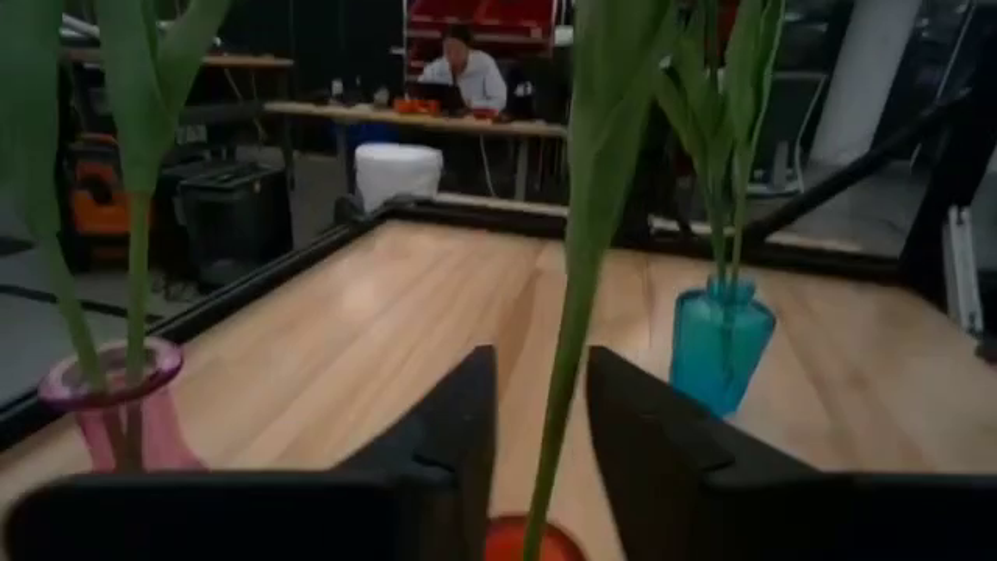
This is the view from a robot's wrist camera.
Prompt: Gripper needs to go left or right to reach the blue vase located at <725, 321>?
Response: From the hand's current position, the blue vase located at <725, 321> is to the right.

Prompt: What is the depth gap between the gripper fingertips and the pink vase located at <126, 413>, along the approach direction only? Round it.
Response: The forward offset of the pink vase located at <126, 413> from the gripper's fingertips along the gripper's pointing direction is 3 centimeters.

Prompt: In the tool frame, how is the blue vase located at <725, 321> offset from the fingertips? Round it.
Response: Using the gripper's own axes, the move from the fingertips to the blue vase located at <725, 321> is 15 centimeters right, 9 centimeters down and 23 centimeters forward.

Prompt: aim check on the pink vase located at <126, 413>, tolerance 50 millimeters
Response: no

